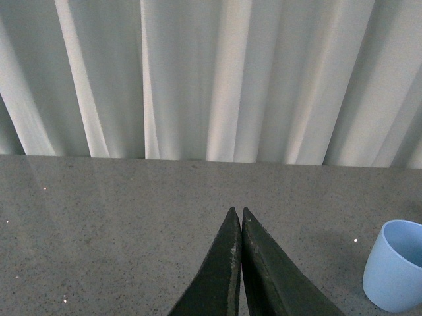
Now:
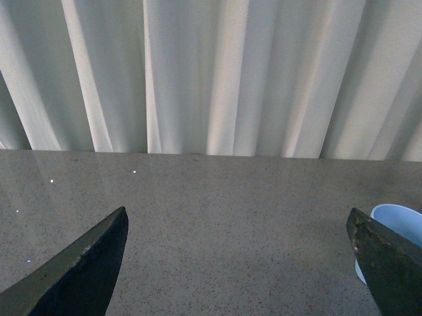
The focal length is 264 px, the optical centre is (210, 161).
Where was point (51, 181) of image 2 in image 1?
[44, 189]
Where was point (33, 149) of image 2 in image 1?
[27, 154]
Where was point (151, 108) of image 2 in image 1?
[149, 112]
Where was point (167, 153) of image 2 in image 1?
[165, 159]
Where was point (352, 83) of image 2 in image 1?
[358, 88]
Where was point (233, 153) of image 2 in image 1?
[234, 159]
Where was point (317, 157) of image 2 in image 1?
[320, 164]
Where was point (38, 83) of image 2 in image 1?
[31, 86]
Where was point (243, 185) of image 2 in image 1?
[244, 193]
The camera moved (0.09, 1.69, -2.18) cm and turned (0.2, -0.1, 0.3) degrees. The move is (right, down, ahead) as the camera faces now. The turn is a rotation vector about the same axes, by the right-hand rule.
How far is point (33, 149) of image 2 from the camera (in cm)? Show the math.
Match in image 1: (27, 154)
Lens distortion: small
With the camera's turn undone = (27, 154) rotated by (-0.2, 0.1, -0.3) degrees = (28, 156)
Parallax in y = 156 - 149 = 7 px, too small to triangulate
Depth ≈ 65.2 cm
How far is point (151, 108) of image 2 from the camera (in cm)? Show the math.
Match in image 1: (149, 112)
Lens distortion: small
With the camera's turn undone = (149, 112) rotated by (-0.2, 0.1, -0.3) degrees = (149, 113)
Parallax in y = 113 - 108 = 5 px, too small to triangulate
Depth ≈ 57.3 cm
